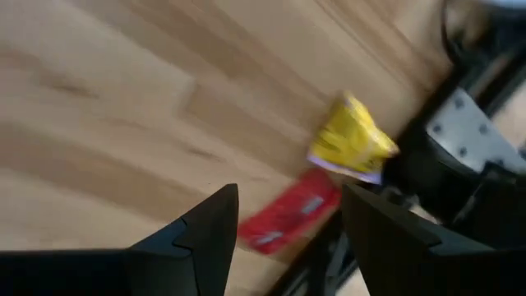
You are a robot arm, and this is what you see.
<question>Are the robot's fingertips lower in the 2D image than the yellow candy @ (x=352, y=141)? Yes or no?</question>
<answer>Yes.</answer>
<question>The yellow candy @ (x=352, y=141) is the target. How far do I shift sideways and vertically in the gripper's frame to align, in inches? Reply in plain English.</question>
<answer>The in-plane displacement from the gripper axis to the yellow candy @ (x=352, y=141) amounts to 3 in to the right and 1 in down.</answer>
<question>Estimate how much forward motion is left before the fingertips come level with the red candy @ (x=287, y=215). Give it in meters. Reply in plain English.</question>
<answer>The approach depth from the fingertips to the red candy @ (x=287, y=215) is about 0.15 m.</answer>
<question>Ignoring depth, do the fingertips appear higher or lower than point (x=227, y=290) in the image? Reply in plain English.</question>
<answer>In the image, the fingertips appear higher than point (x=227, y=290).</answer>
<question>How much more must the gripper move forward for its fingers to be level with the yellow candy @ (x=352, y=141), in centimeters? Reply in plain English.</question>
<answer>The forward offset of the yellow candy @ (x=352, y=141) from the gripper's fingertips along the approach axis is 14 cm.</answer>
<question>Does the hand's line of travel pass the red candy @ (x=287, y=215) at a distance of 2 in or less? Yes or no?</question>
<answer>No</answer>
